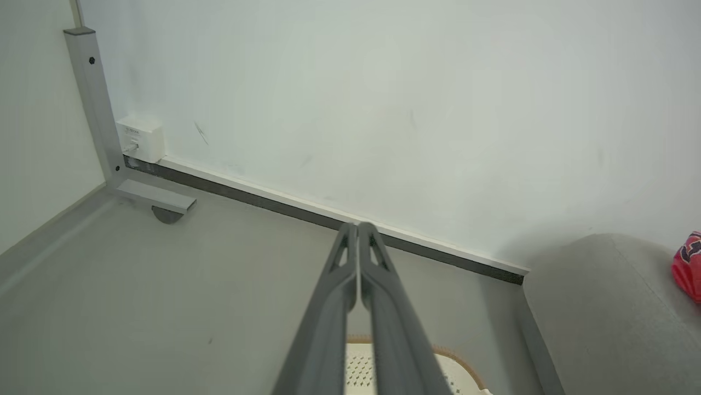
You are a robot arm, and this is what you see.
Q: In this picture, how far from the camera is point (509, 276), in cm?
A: About 81.3 centimeters.
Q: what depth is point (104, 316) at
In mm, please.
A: About 446 millimeters.
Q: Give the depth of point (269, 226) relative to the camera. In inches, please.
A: About 28.3 inches.
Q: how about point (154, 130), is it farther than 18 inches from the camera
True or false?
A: True.
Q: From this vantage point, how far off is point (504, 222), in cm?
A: About 70.7 centimeters.
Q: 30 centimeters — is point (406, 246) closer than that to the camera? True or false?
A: False.
